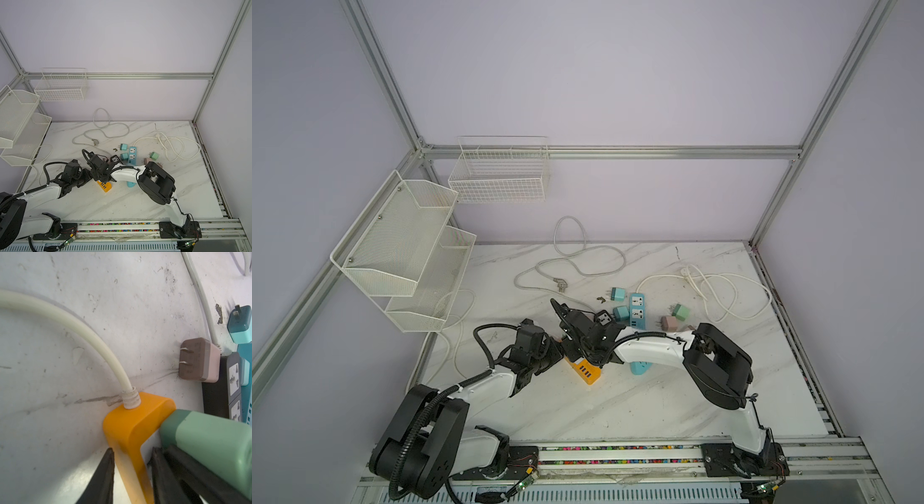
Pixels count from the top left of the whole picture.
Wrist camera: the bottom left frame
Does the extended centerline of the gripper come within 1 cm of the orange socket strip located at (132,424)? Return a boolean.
false
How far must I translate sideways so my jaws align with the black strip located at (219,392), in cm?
10.9 cm to the right
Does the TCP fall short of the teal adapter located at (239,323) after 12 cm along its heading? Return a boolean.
true
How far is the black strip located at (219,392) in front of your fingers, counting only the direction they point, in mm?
88 mm
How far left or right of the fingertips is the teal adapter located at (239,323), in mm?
173 mm to the right
